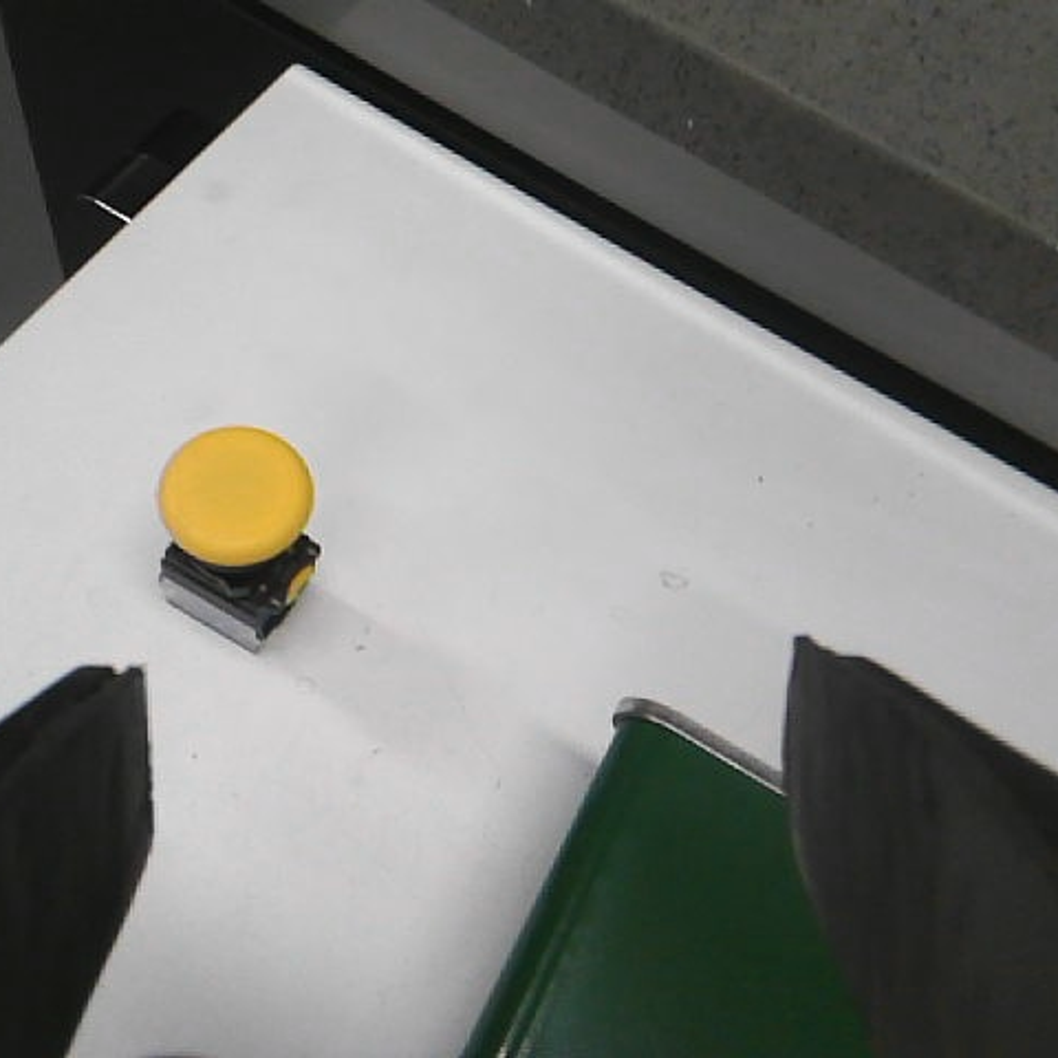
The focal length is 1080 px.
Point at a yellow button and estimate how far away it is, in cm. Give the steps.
Position in the image: (236, 486)
Edges: (159, 495), (311, 495)
Span in the image = 311 − 159 = 152 px
Physical span ≈ 3.7 cm
Depth = focal length × physical span / span in the image = 1080 × 3.7 / 152 = 26.3 cm
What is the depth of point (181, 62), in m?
0.493
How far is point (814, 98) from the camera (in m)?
0.340
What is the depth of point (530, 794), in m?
0.321
